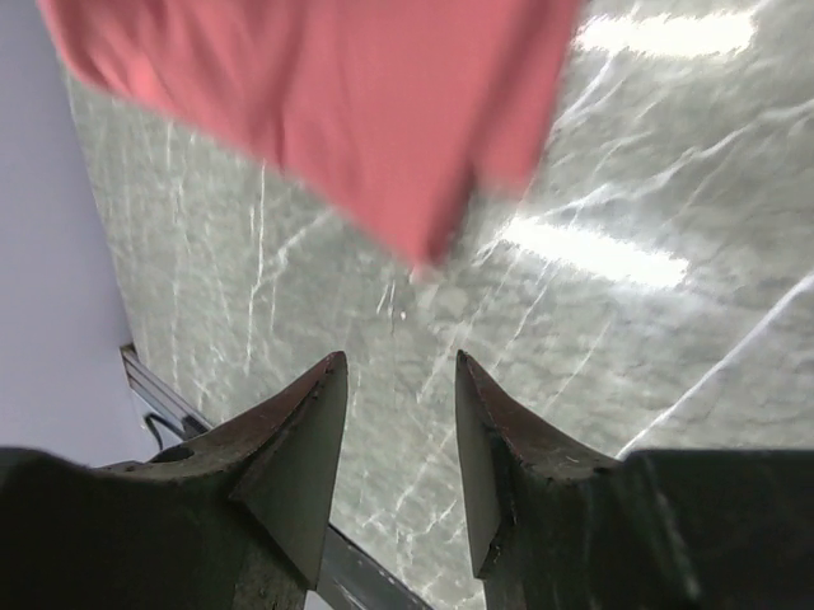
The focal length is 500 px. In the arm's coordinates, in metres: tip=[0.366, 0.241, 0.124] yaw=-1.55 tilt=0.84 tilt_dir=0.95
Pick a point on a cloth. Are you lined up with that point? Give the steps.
Cloth: pixel (394, 104)
Going straight down, the gripper lands at: (569, 271)
Gap right in the picture ≈ -0.092 m
Gap up in the picture ≈ 0.068 m
Picture right, in the arm's axes = (cos(yaw), sin(yaw)) = (cos(-1.55), sin(-1.55)) = (0.021, -1.000)
Picture up, in the arm's axes = (-sin(yaw), cos(yaw)) = (1.000, 0.021)
Move = gap right × picture right + gap up × picture up = -0.092 × (0.021, -1.000) + 0.068 × (1.000, 0.021) = (0.066, 0.093) m
New position = tip + move = (0.366, 0.241) + (0.066, 0.093) = (0.432, 0.334) m
Length of the move = √(0.066² + 0.093²) = 0.114 m
Lined up (within 0.02 m)? 0.114 ≥ 0.02, so no
